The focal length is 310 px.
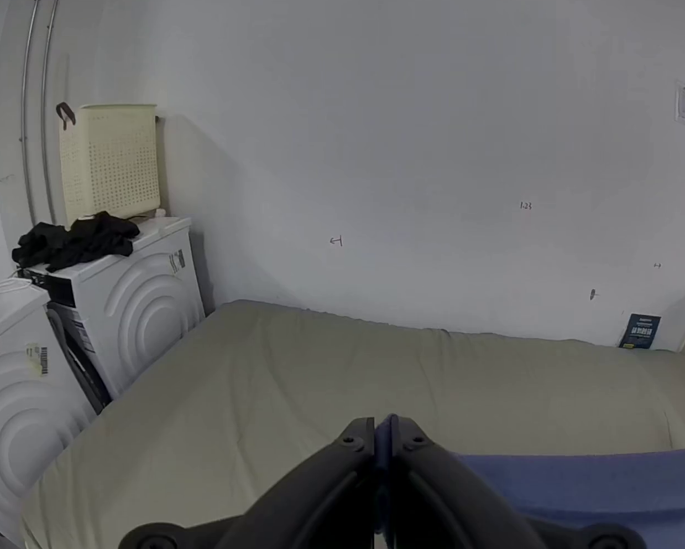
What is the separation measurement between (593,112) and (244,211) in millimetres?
1334

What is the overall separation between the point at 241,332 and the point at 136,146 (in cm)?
87.5

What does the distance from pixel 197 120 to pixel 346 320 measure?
1030 millimetres

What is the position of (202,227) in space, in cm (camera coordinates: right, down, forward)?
(-63.3, -21.4, 133.0)

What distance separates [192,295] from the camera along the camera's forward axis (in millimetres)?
1251

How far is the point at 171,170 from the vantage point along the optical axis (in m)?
1.27

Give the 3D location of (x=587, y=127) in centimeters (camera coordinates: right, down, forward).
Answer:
(77.1, -49.0, 73.0)

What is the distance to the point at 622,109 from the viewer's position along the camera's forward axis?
0.66 metres

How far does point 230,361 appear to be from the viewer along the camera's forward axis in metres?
0.91

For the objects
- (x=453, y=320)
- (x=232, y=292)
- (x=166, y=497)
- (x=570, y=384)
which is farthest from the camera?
(x=232, y=292)

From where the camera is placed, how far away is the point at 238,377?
0.85m

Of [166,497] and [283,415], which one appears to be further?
[283,415]

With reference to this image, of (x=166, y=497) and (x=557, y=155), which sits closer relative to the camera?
(x=166, y=497)

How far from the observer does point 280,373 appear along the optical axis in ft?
2.85

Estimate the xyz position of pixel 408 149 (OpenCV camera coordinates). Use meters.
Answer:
(0.209, -0.409, 0.959)

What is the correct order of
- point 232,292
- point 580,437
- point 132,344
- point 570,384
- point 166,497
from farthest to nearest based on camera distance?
point 232,292 → point 132,344 → point 570,384 → point 580,437 → point 166,497

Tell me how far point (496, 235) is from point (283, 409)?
0.85 m

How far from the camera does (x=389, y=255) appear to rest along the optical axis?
111.5 centimetres

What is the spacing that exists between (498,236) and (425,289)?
0.33 metres

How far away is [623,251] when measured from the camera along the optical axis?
32.27 inches

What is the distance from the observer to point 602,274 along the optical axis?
0.88 metres

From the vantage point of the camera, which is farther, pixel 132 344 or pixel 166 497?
pixel 132 344

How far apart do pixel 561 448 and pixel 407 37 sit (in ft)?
4.14
